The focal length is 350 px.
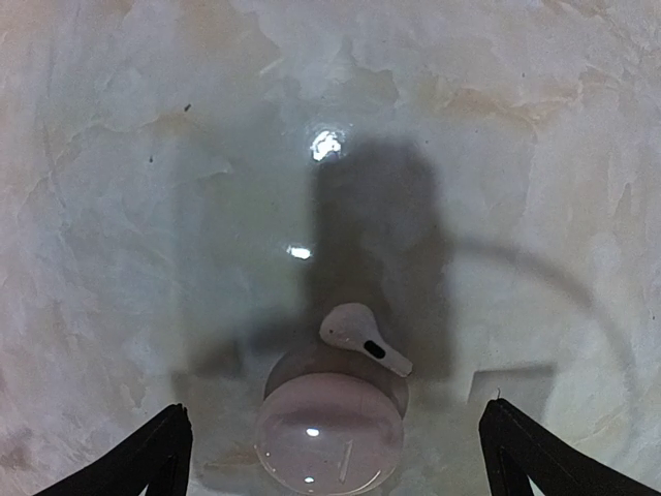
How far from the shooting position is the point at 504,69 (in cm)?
9.2

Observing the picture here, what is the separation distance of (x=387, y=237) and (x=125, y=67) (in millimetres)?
107

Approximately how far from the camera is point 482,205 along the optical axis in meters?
0.10

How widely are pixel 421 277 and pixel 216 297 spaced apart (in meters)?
0.07

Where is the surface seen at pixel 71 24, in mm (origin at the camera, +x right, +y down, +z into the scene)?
(-104, -89, 94)

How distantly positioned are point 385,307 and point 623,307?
0.321ft

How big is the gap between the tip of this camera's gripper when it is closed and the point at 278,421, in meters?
0.02

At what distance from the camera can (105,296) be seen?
4.41 inches

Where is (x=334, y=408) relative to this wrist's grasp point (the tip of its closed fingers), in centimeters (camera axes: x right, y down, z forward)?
(-0.1, -0.5, 0.4)

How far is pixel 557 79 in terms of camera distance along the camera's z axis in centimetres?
9.1

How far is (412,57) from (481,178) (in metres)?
0.04

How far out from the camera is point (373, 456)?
0.316 ft

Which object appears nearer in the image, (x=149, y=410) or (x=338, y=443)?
(x=338, y=443)

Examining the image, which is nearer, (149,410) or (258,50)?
(258,50)

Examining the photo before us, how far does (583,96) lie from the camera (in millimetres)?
92

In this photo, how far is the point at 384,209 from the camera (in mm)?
102

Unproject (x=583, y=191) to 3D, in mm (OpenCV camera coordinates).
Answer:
(85, -19, 98)

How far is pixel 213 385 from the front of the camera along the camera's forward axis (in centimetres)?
11.6

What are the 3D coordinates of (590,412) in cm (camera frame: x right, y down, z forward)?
(11.2, 7.2, 11.3)

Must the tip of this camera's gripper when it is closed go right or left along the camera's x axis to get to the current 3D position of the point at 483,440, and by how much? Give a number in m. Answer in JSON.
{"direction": "right", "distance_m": 0.046}

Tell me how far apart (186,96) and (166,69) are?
13mm

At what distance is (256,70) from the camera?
96 mm

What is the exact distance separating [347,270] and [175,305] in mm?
60

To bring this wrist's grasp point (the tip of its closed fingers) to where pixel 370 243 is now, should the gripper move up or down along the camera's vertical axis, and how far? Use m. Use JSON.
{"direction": "up", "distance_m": 0.054}
